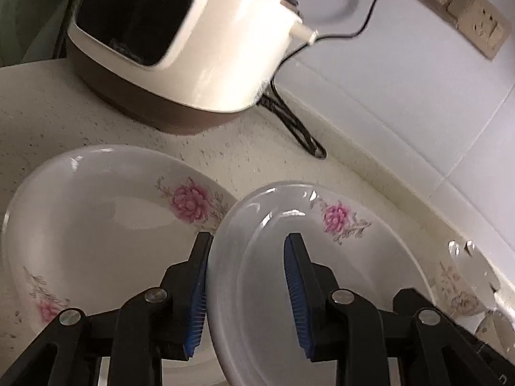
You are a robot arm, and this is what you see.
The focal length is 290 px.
If the goal is to get the smooth white bowl near x=94, y=226 nearer the photo's vertical midline, should I tap its right or left side?
Answer: left
Suppose the smooth white bowl near x=94, y=226 gets bumped leftward in the photo. Does that move it toward the centre?
Answer: no
